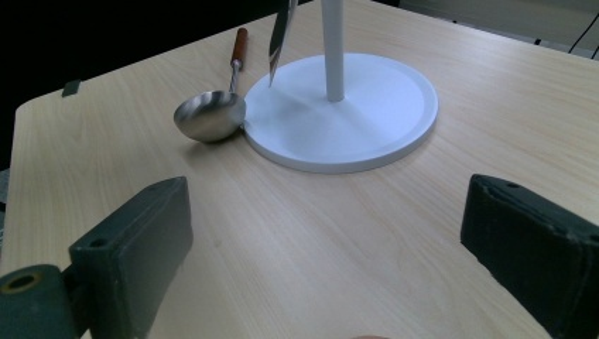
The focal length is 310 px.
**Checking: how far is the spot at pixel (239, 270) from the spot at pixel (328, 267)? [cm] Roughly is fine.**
6 cm

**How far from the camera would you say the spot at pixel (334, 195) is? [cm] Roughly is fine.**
25 cm

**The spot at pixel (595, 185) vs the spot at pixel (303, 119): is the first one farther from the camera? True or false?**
false

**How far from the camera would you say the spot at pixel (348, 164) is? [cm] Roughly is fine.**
26 cm

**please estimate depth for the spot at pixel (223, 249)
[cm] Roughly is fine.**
23 cm

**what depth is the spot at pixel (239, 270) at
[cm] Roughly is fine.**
21 cm

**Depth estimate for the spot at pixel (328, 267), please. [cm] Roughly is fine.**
21 cm

